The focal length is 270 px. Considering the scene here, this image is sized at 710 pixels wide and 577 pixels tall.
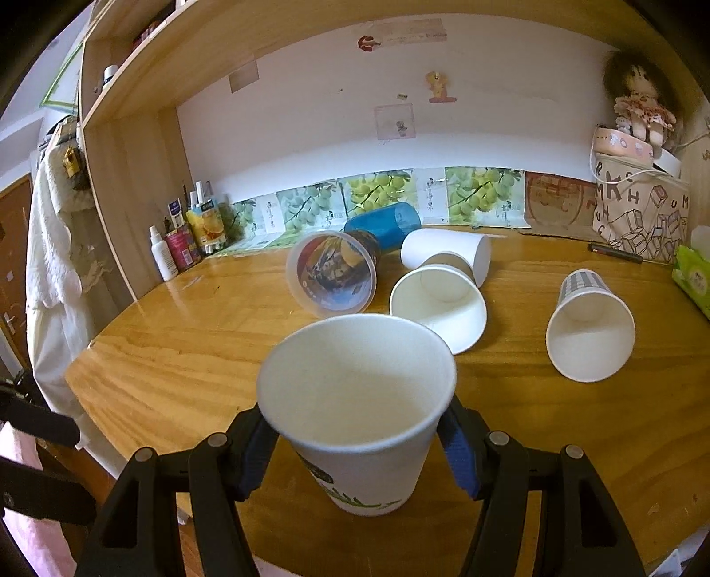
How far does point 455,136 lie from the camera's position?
0.397 metres

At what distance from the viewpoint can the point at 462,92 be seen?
343 millimetres

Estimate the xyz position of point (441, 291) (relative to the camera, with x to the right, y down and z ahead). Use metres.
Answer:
(0.061, -0.016, 0.197)

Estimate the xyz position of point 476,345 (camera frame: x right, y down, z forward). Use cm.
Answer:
(9.7, 2.7, 21.1)

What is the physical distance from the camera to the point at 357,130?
441mm

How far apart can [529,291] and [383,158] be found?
1.203ft

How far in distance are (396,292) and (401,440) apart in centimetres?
14.3

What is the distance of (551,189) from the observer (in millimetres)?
388

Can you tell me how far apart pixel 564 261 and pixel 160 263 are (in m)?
0.777

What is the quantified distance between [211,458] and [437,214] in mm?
532

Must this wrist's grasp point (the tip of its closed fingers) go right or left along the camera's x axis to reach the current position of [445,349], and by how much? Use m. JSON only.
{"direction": "right", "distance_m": 0.030}

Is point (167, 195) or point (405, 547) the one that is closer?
point (405, 547)

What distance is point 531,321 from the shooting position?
0.221 meters

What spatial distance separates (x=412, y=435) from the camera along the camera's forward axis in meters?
0.068

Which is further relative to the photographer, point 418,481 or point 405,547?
point 418,481

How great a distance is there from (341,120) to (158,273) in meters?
0.536

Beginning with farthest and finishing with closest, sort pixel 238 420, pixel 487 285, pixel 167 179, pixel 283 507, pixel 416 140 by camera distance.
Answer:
pixel 167 179 > pixel 416 140 > pixel 487 285 > pixel 283 507 > pixel 238 420

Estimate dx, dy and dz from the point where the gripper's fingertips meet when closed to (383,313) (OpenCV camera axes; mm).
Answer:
(23, -37, 142)

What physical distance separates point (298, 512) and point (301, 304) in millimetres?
199

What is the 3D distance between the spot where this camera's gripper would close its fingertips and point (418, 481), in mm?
66

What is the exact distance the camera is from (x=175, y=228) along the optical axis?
511 millimetres

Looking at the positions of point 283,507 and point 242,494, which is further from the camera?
point 283,507

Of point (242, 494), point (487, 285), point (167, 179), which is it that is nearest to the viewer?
point (242, 494)

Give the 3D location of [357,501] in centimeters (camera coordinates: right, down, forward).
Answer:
(-0.1, 8.0, 9.7)

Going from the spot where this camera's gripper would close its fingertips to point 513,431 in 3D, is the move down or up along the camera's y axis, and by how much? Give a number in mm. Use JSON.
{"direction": "down", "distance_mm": 37}

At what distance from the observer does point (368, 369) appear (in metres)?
0.110

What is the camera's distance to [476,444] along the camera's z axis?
0.231 feet
